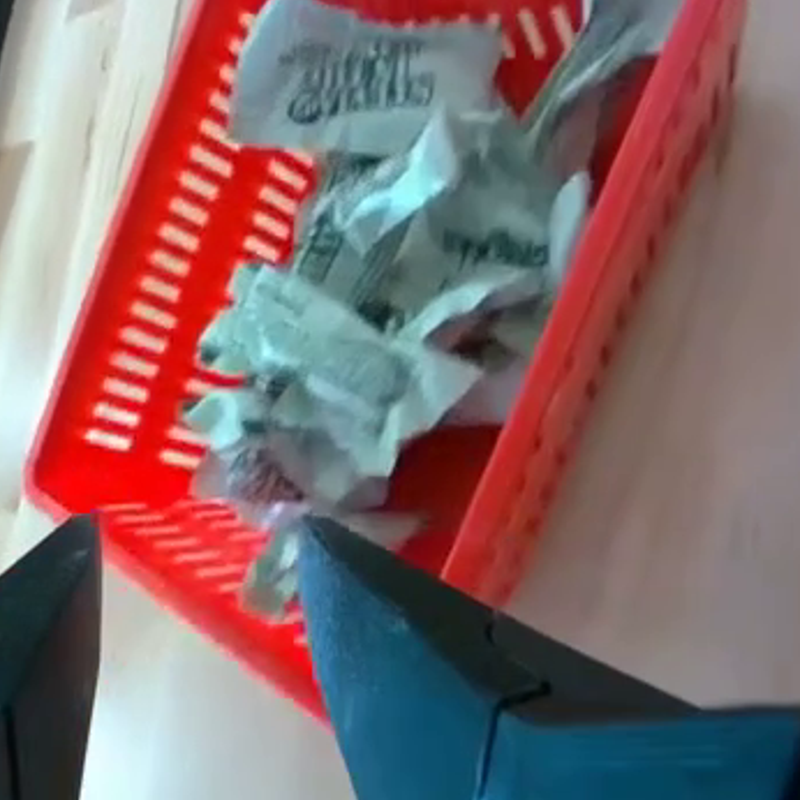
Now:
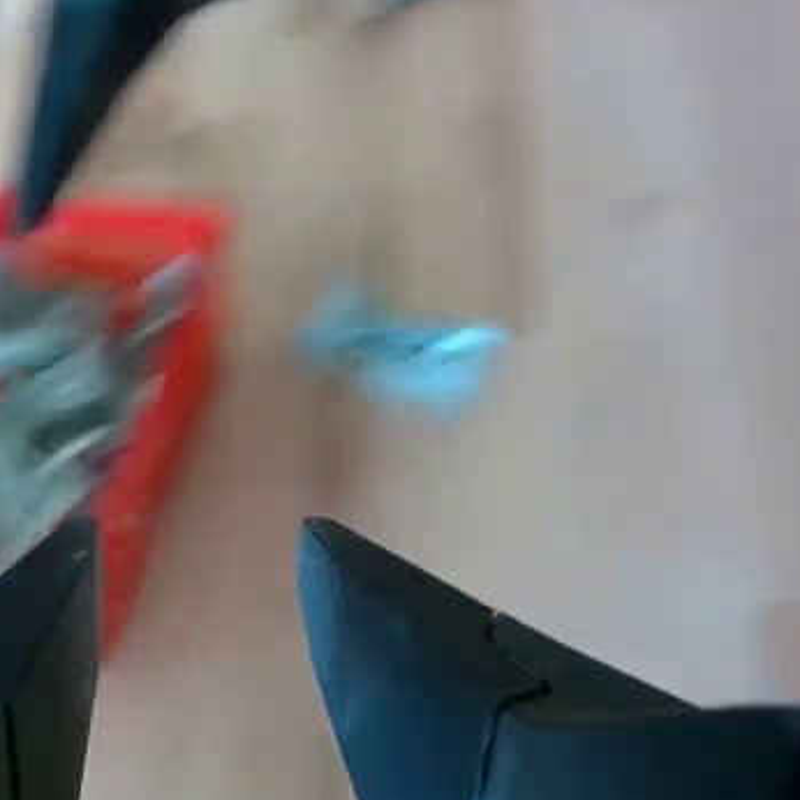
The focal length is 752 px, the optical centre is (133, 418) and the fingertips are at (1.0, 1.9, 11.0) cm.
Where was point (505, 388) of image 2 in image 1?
out of view
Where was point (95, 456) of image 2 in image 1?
[462, 330]
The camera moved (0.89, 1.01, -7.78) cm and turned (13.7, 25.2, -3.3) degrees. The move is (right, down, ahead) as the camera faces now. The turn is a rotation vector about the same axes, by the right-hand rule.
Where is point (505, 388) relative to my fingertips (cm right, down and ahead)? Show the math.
Match in image 1: out of view, so can't triangulate
Estimated depth: about 22.5 cm
Right of the camera = (x - centre x) * depth / focal length = (505 - 133) * 22.5 / 752 = 11.1 cm
Down from the camera = (y - centre y) * depth / focal length = (388 - 418) * 22.5 / 752 = -0.9 cm
Offset = (right, down, depth) - fingertips = (11.1, -0.9, 22.5) - (1.0, 1.9, 11.0) = (10.1, -2.8, 11.5) cm
Between the fingers? no
